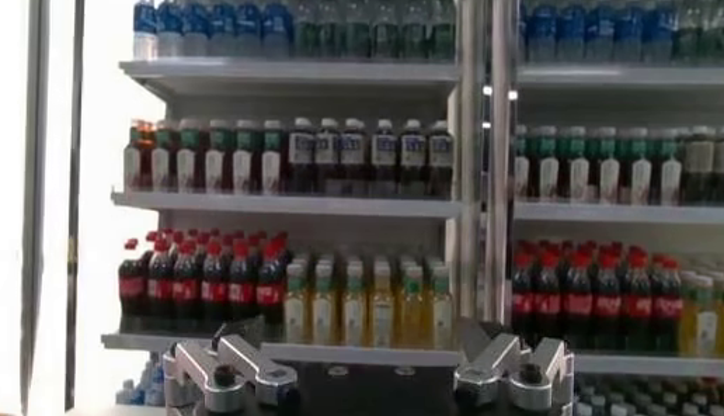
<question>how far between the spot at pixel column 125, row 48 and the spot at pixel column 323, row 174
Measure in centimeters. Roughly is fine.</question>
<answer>Just about 119 cm.</answer>
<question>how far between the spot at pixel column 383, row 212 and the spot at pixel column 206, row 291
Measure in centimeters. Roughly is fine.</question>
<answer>Just about 48 cm.</answer>
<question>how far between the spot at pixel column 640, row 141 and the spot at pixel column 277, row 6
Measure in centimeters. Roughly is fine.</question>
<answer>Just about 97 cm.</answer>
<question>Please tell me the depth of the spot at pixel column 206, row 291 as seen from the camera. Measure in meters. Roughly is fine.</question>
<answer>Around 1.13 m.</answer>
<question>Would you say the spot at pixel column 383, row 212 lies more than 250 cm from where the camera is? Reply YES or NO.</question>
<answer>NO</answer>
